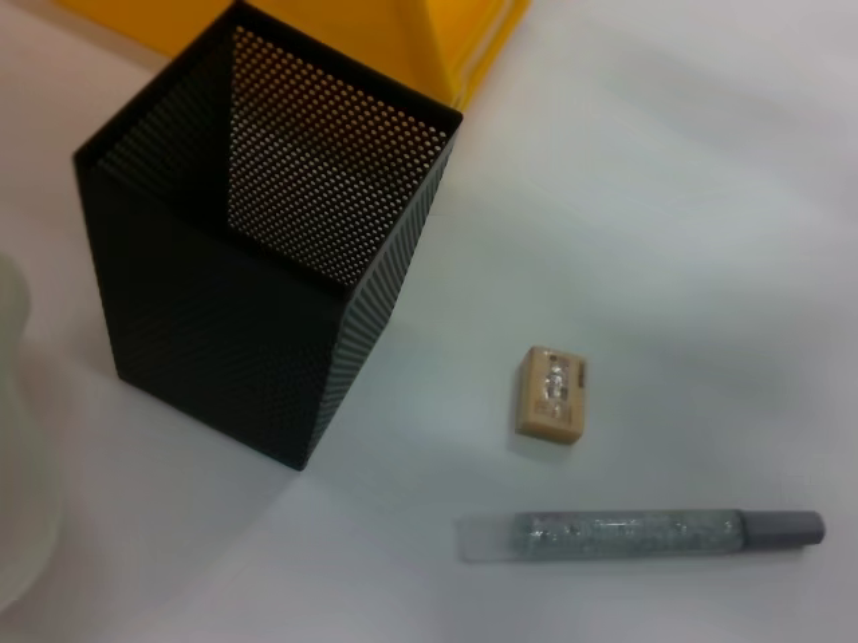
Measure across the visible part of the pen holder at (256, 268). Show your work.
Real size ~ 12.5 cm
Edges: (152, 394), (328, 48)
Size in the image = sqrt((328 - 152)**2 + (394 - 48)**2) = 388 px
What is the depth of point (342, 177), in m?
0.268
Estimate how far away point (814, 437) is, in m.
0.326
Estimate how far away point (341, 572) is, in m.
0.262
